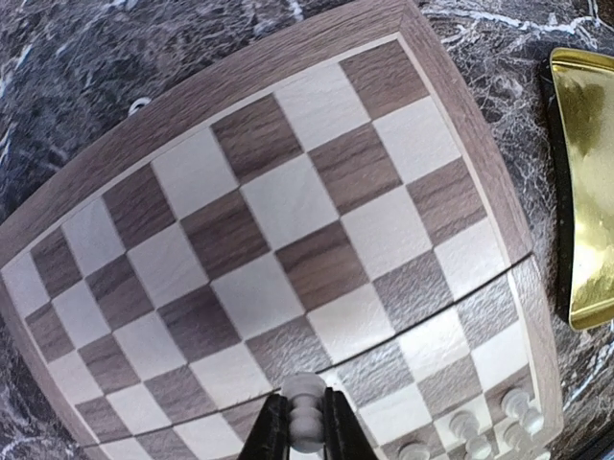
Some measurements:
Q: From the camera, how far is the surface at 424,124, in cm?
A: 12.9 cm.
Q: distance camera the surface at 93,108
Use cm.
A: 15.6 cm.
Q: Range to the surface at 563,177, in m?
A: 0.144 m.
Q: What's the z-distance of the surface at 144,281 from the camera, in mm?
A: 137 mm.
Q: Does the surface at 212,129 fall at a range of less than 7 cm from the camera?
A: Nope.
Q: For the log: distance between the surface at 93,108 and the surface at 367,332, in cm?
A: 18.8 cm.
